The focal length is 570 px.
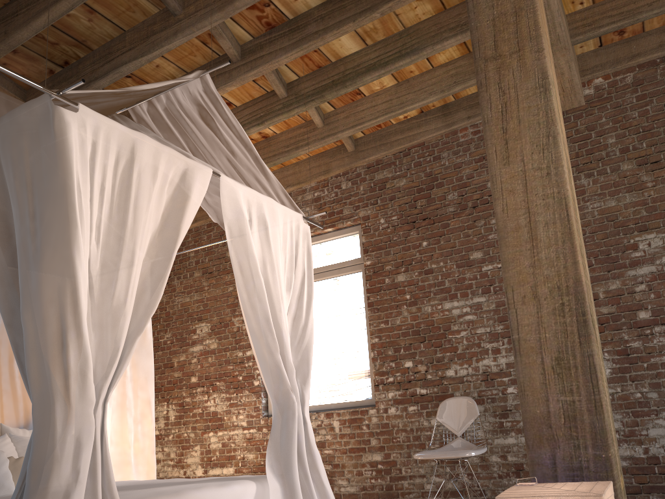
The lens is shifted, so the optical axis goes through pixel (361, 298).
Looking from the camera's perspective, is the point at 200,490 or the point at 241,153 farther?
the point at 241,153

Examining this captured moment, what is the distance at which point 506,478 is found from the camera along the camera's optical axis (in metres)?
4.62

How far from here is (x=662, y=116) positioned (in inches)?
177

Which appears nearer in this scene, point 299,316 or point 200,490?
point 200,490

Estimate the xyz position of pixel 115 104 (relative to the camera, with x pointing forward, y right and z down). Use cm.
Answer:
(292, -126, -99)

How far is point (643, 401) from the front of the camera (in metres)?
4.25

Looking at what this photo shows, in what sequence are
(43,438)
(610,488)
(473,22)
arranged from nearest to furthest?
(610,488) → (43,438) → (473,22)

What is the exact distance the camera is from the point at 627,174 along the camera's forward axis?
14.9 ft

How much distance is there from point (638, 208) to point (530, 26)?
265 cm

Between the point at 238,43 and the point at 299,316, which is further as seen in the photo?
the point at 238,43

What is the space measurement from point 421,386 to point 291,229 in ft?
7.09

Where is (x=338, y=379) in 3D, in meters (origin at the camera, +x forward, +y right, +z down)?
(5.60, -0.22, 0.79)

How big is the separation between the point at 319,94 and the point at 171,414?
12.8 ft

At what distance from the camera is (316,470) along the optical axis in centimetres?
333

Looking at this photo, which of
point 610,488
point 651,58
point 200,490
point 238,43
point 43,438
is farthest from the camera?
point 651,58

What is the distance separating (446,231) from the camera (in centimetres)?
520

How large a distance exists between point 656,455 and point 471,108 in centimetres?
327

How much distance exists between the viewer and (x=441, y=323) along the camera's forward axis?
5082 mm

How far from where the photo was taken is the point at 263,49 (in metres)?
4.10

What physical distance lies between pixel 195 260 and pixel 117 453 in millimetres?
2833

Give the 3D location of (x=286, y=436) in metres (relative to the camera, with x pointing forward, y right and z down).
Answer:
(3.26, -0.42, 0.78)

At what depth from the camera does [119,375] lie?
2.27 metres

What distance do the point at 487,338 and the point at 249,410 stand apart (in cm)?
259
